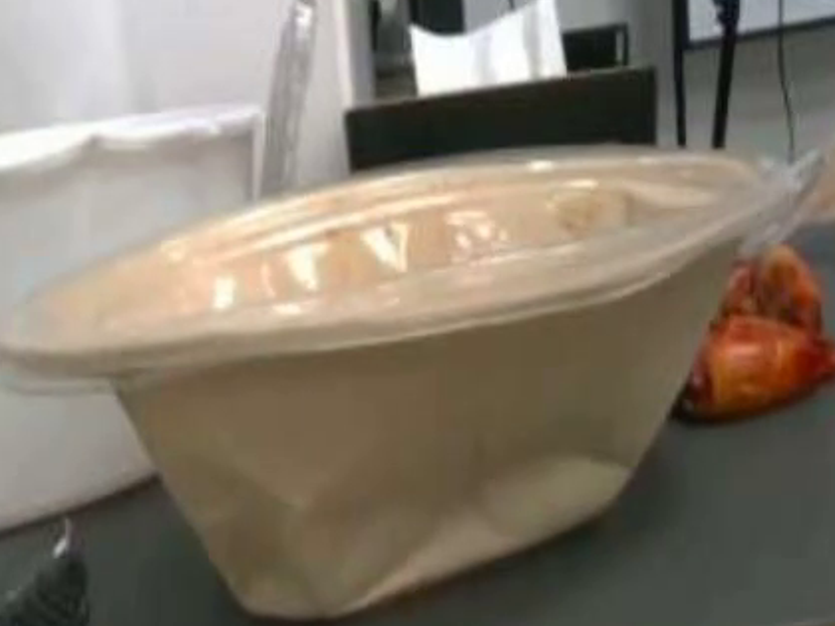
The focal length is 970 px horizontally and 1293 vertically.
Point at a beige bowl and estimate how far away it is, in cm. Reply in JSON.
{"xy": [400, 348], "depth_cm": 19.6}
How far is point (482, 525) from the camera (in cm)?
24.1
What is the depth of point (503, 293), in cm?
18.4
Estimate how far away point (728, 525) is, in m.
0.254
